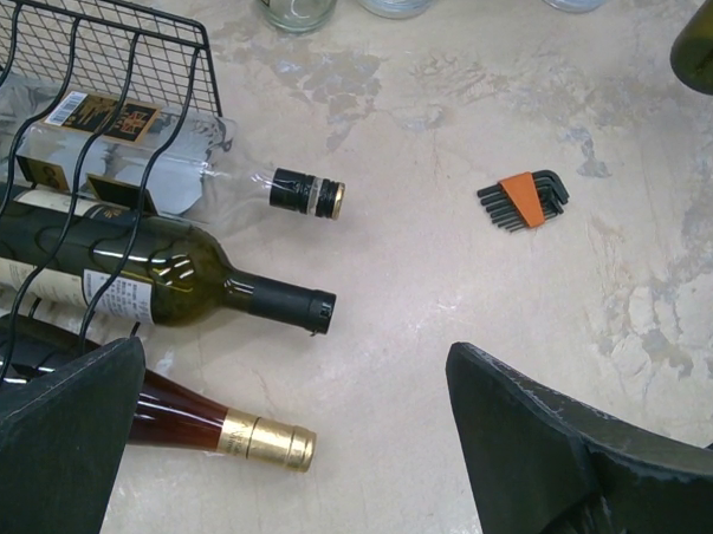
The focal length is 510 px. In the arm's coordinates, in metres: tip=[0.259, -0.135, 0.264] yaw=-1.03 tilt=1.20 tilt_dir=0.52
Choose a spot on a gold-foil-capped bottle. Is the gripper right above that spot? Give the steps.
Gold-foil-capped bottle: pixel (267, 440)
Spot straight below the gripper: (284, 416)
Offset right in the picture ≈ -0.011 m
Offset up in the picture ≈ -0.018 m
Picture right, in the arm's axes = (cos(yaw), sin(yaw)) = (cos(-1.03), sin(-1.03)) = (0.515, -0.857)
Picture up, in the arm's axes = (-sin(yaw), cos(yaw)) = (0.857, 0.515)
Move = offset right × picture right + offset up × picture up = -0.011 × (0.515, -0.857) + (-0.018) × (0.857, 0.515) = (-0.021, 0.000) m
Target = tip + move = (0.259, -0.135) + (-0.021, 0.000) = (0.238, -0.135) m
Distance to move = √((-0.021)² + 0.000²) = 0.021 m
Lined up (within 0.02 m)? 0.021 ≥ 0.02, so no
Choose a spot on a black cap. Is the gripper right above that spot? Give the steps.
Black cap: pixel (291, 190)
Spot straight below the gripper: (284, 416)
Offset right in the picture ≈ -0.001 m
Offset up in the picture ≈ 0.152 m
Picture right, in the arm's axes = (cos(yaw), sin(yaw)) = (cos(-1.03), sin(-1.03)) = (0.515, -0.857)
Picture up, in the arm's axes = (-sin(yaw), cos(yaw)) = (0.857, 0.515)
Move = offset right × picture right + offset up × picture up = -0.001 × (0.515, -0.857) + 0.152 × (0.857, 0.515) = (0.130, 0.079) m
Target = tip + move = (0.259, -0.135) + (0.130, 0.079) = (0.389, -0.056) m
Distance to move = √(0.130² + 0.079²) = 0.152 m
Lined up (within 0.02 m)? 0.152 ≥ 0.02, so no
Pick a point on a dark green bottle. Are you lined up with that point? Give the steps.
Dark green bottle: pixel (167, 271)
Spot straight below the gripper: (284, 416)
Offset right in the picture ≈ -0.080 m
Offset up in the picture ≈ 0.084 m
Picture right, in the arm's axes = (cos(yaw), sin(yaw)) = (cos(-1.03), sin(-1.03)) = (0.515, -0.857)
Picture up, in the arm's axes = (-sin(yaw), cos(yaw)) = (0.857, 0.515)
Move = offset right × picture right + offset up × picture up = -0.080 × (0.515, -0.857) + 0.084 × (0.857, 0.515) = (0.031, 0.112) m
Target = tip + move = (0.259, -0.135) + (0.031, 0.112) = (0.290, -0.023) m
Distance to move = √(0.031² + 0.112²) = 0.116 m
Lined up (within 0.02 m)? 0.116 ≥ 0.02, so no
